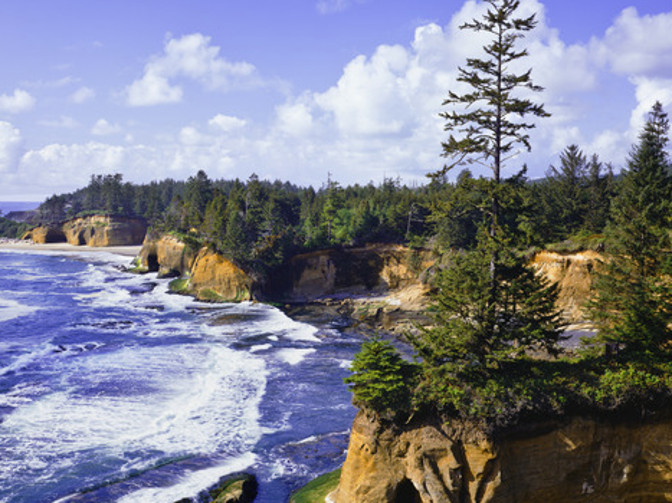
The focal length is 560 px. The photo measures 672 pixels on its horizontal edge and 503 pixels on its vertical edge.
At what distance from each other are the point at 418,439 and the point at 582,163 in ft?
224

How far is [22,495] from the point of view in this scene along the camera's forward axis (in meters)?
25.0

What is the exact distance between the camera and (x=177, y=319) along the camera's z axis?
2524 inches

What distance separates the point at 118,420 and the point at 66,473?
6.73 meters

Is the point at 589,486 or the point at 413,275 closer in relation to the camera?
the point at 589,486

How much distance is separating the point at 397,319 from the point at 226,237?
1046 inches

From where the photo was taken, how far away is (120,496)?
25.0 metres

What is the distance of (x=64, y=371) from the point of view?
1711 inches

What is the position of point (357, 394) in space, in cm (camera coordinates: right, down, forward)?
(84, 569, 2204)

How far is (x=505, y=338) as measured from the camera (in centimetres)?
2254

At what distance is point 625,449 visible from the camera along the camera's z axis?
2044cm

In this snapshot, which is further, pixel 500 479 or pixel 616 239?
pixel 616 239

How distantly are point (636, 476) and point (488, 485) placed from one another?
18.0ft

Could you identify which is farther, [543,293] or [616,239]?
[616,239]

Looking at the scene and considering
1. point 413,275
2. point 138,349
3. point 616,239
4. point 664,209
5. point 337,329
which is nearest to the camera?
point 616,239

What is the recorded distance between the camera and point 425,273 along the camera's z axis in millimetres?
74595

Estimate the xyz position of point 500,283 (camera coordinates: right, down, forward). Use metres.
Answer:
(6.72, 1.34, 23.08)

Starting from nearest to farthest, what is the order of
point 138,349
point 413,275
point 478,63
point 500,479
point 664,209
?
1. point 500,479
2. point 478,63
3. point 664,209
4. point 138,349
5. point 413,275

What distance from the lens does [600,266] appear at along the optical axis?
3039 cm

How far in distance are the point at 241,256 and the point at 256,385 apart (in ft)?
123

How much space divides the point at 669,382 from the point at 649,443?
2.31m

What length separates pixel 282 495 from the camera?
2603cm

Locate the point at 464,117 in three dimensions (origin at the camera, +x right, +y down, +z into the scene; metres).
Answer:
(5.32, -5.60, 23.52)
